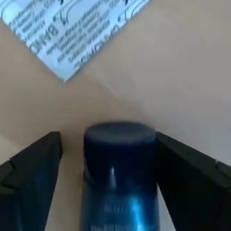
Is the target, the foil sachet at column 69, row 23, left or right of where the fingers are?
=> left
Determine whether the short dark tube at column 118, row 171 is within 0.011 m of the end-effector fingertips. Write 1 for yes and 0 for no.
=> 0
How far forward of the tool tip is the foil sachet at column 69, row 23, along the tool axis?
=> 17 mm
